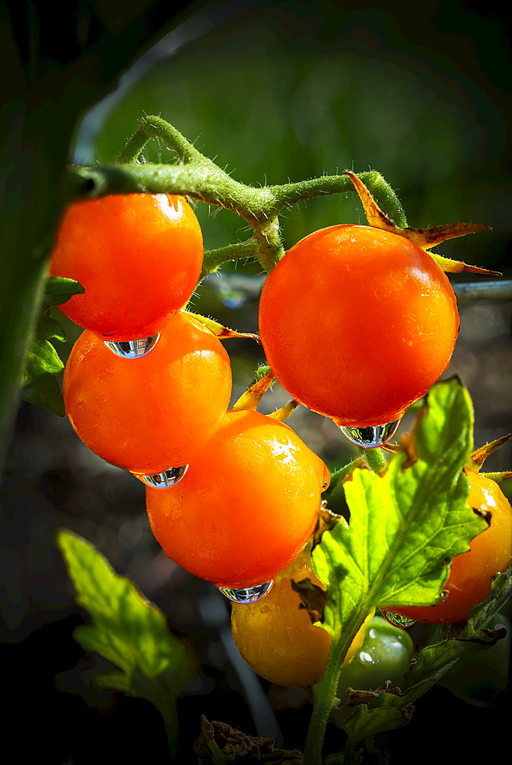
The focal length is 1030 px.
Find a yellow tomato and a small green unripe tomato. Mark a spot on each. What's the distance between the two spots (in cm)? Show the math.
Yellow tomato: pixel (285, 632), depth: about 13.9 cm
Small green unripe tomato: pixel (375, 662), depth: about 14.9 cm
Difference in the image plane: about 1.5 cm
Depth difference = 14.9 - 13.9 = 1.0 cm
Total distance = sqrt(difference in the image plane^2 + depth difference^2) = sqrt(1.5^2 + 1.0^2) = 1.8 cm
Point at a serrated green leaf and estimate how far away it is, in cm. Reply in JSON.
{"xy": [398, 528], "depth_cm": 11.6}
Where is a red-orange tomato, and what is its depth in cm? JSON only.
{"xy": [357, 323], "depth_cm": 11.0}
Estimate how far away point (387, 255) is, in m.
0.112
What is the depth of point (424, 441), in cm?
10.6
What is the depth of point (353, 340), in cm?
11.0
